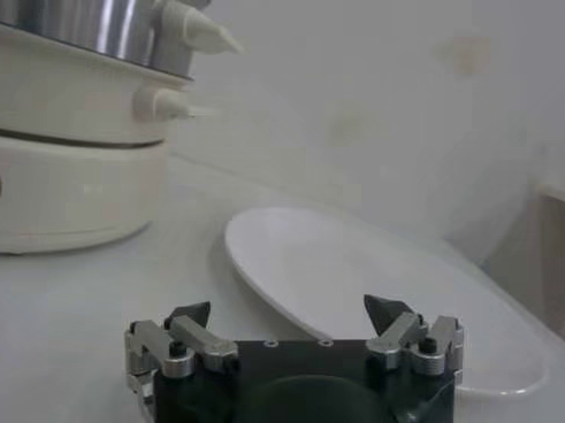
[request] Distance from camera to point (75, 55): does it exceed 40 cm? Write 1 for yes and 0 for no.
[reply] 0
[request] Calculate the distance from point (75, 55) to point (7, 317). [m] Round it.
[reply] about 0.16 m
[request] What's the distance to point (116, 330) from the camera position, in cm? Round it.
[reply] about 23 cm
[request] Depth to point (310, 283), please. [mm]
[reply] about 368 mm
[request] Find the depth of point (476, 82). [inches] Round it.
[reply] about 27 in
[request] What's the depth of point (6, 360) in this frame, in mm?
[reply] about 184 mm
